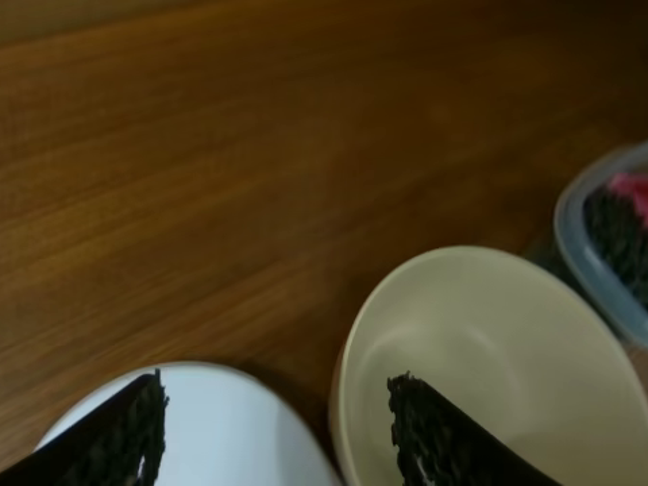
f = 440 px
From the tips of the fingers, how far is it to the bowl seen at (471, 321)? Tell me briefly.
My estimate: 8.8 in.
